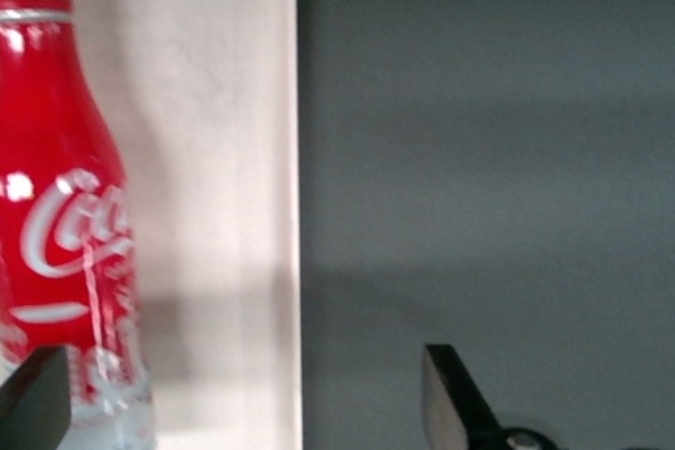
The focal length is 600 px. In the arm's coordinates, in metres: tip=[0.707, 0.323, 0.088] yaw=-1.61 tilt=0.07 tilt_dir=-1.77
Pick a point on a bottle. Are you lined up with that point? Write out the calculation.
Bottle: pixel (60, 228)
Spot straight below the gripper: (237, 245)
Gap right in the picture ≈ -0.057 m
Gap up in the picture ≈ 0.024 m
Picture right, in the arm's axes = (cos(yaw), sin(yaw)) = (cos(-1.61), sin(-1.61)) = (-0.039, -0.999)
Picture up, in the arm's axes = (-sin(yaw), cos(yaw)) = (0.999, -0.039)
Move = gap right × picture right + gap up × picture up = -0.057 × (-0.039, -0.999) + 0.024 × (0.999, -0.039) = (0.026, 0.056) m
New position = tip + move = (0.707, 0.323) + (0.026, 0.056) = (0.733, 0.379) m
Length of the move = √(0.026² + 0.056²) = 0.062 m
Lined up (within 0.02 m)? 0.062 ≥ 0.02, so no
